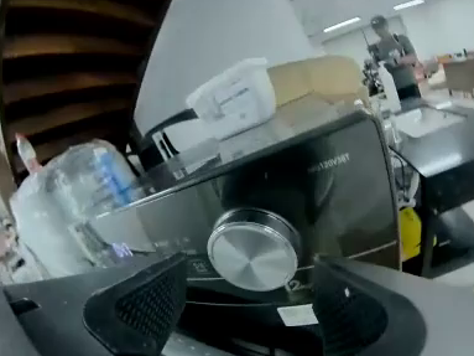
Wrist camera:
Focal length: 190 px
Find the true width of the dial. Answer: 6.0 cm
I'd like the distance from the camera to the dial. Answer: 11.5 cm
